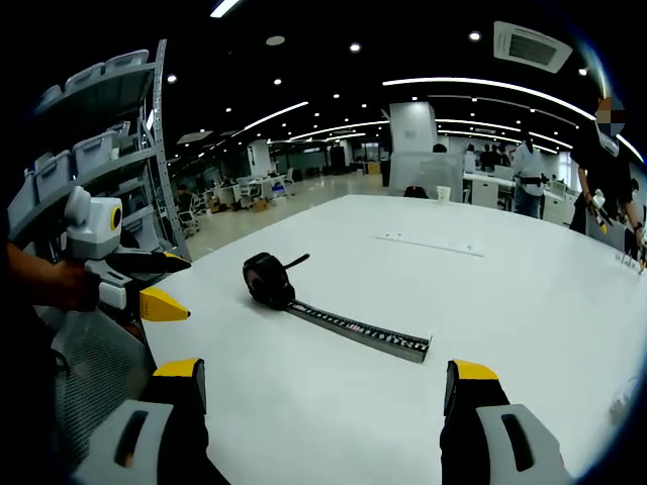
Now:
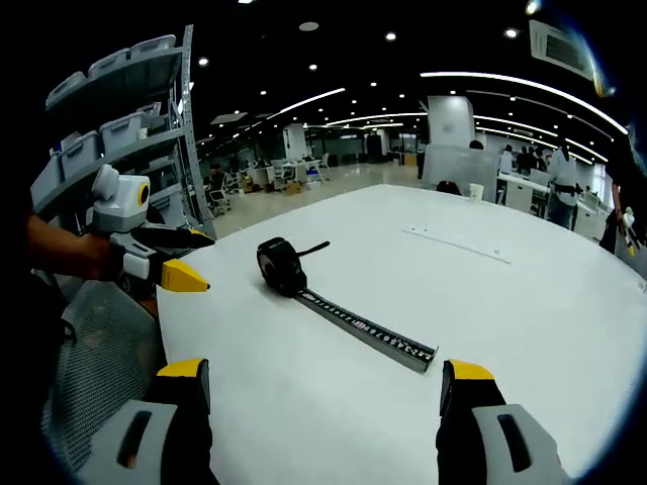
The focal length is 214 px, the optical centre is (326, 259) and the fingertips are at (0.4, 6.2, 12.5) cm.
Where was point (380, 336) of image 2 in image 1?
[376, 335]
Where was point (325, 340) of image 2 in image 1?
[319, 346]
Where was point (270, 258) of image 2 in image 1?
[258, 273]
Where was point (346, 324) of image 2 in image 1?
[340, 329]
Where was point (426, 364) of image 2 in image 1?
[422, 354]
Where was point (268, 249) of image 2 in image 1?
[255, 264]
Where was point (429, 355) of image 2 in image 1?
[424, 345]
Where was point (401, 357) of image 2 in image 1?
[398, 351]
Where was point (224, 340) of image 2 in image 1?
[221, 357]
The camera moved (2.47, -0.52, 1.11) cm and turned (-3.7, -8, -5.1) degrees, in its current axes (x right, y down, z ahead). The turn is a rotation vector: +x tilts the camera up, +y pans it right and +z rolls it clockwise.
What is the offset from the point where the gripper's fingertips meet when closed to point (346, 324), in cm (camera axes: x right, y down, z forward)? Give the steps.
In image 1: (340, 329)
Lens distortion: small
Without the rotation = (340, 329) rotated by (3.7, 8, 5.1) degrees = (364, 317)
Shift in x = 364 - 346 = 18 px
Pixels from centre = 364 - 326 = 38 px
Depth = (focal length * move right - pixels from centre * move ahead) / shift = (214 * 2.47 - 38 * 1.11) / 18 = (528.58 - 42.18) / 18 = 486.4 / 18 = 27.0 cm
Right of the camera: about 2.5 cm
Down from the camera: about 8.6 cm
From the fingertips = (right, down, depth) - fingertips = (2.5, 8.6, 27.0) - (0.4, 6.2, 12.5) = (2.1, 2.4, 14.5) cm
Would the fingertips close on that exact spot? no
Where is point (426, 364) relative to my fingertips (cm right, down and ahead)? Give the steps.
In image 1: (422, 354)
Lens distortion: too large to triangulate
Depth by eye: about 18.9 cm
Right of the camera: about 10.5 cm
Down from the camera: about 11.1 cm
From the fingertips = (right, down, depth) - fingertips = (10.5, 11.1, 18.9) - (0.4, 6.2, 12.5) = (10.1, 4.9, 6.4) cm
Would the fingertips close on that exact spot? no
